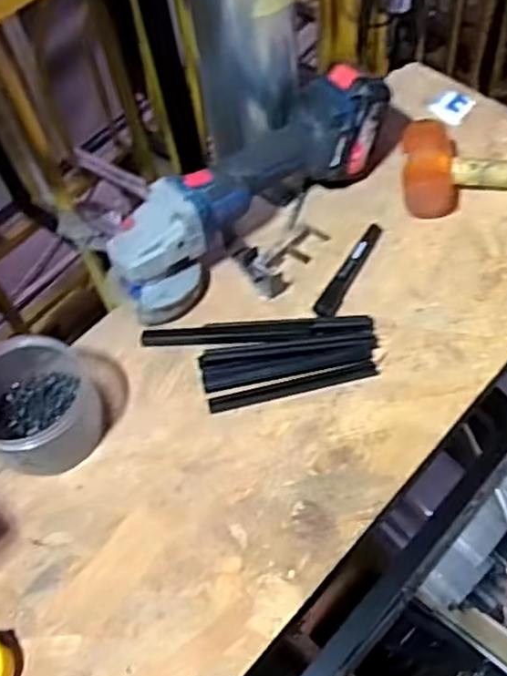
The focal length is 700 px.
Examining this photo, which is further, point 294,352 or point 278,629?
point 294,352

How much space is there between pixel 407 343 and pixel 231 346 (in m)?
0.188

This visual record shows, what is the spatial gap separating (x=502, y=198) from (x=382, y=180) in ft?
0.482

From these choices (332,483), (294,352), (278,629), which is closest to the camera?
(278,629)

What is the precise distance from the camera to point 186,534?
651 mm

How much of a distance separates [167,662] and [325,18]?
1.043m

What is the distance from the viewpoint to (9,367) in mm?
745

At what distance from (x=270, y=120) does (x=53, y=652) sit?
0.623m

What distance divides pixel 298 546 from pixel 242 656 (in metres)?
0.110

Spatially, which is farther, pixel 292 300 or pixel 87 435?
pixel 292 300

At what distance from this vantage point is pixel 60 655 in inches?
23.54

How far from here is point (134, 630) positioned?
606 mm

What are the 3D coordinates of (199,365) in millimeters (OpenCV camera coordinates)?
(-54, 34, 745)

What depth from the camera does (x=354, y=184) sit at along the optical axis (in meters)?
0.877

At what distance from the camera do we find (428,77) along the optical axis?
963mm

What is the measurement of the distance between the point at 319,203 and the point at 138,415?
342 millimetres

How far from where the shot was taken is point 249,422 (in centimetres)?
70.9

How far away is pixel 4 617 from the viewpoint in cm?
63.4

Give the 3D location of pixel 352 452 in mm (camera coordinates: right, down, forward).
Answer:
(98, 115, 675)

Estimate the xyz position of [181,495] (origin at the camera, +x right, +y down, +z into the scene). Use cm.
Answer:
(-6.8, 15.5, 67.1)

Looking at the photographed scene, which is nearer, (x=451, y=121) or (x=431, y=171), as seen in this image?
(x=431, y=171)

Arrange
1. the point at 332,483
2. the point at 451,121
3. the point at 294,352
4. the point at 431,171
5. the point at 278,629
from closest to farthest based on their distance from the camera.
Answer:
the point at 278,629, the point at 332,483, the point at 294,352, the point at 431,171, the point at 451,121

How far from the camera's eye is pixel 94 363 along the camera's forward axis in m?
0.742
